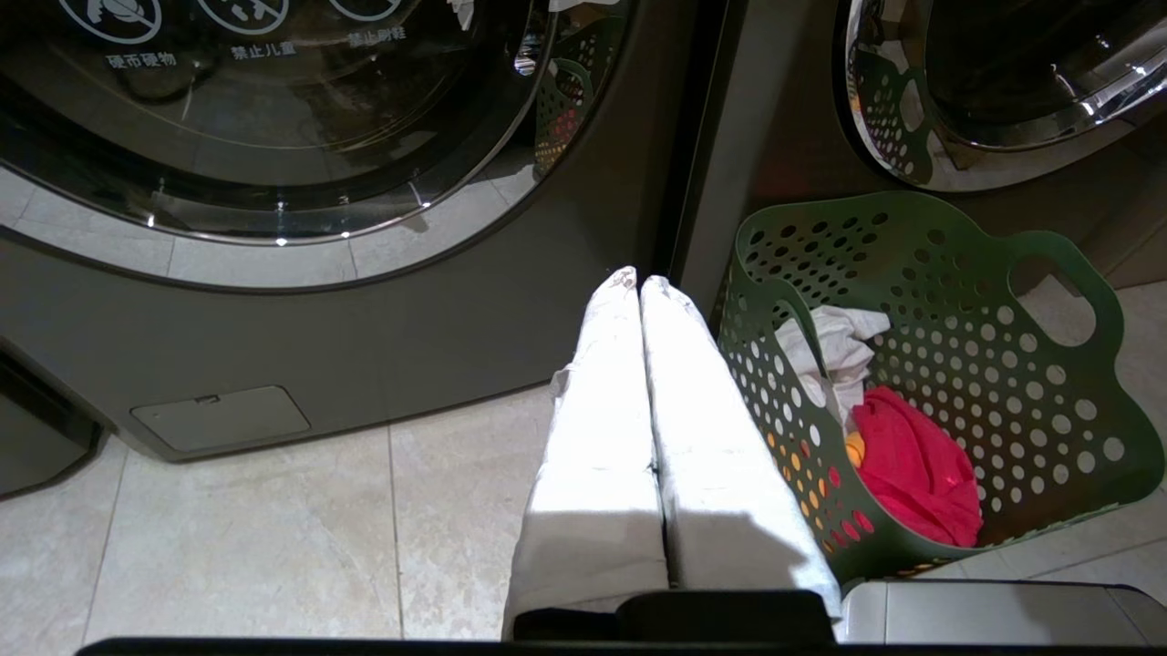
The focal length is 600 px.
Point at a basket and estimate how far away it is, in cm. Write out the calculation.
Location: (912, 265)
Opposite edges: (880, 192), (986, 550)
Size in the image = √((986 - 880)² + (550 - 192)²) = 373 px
Physical size ≈ 39.6 cm
Depth = focal length · physical size / size in the image = 600 · 39.6 / 373 = 63.7 cm
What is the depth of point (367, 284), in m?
0.583
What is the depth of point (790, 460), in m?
0.563
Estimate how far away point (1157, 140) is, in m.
0.707
